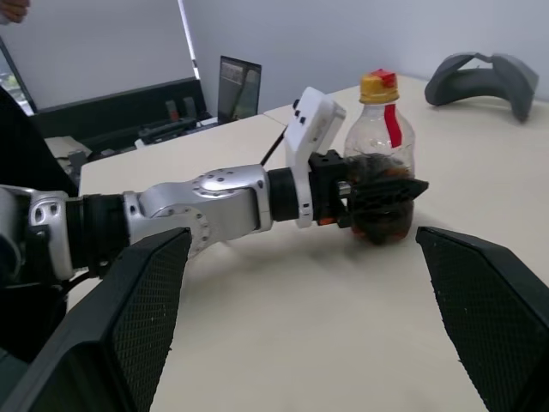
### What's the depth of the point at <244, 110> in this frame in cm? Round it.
In camera coordinates, the point at <244, 110> has a depth of 92 cm.

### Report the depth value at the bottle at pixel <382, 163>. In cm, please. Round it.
The photo places the bottle at pixel <382, 163> at a depth of 30 cm.

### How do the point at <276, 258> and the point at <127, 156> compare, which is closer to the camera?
Of the point at <276, 258> and the point at <127, 156>, the lower depth value goes to the point at <276, 258>.

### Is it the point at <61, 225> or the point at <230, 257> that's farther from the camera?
Of the point at <61, 225> and the point at <230, 257>, the more remote from the camera is the point at <230, 257>.

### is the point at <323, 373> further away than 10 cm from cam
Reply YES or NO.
YES

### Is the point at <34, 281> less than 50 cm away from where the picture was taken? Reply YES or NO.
YES

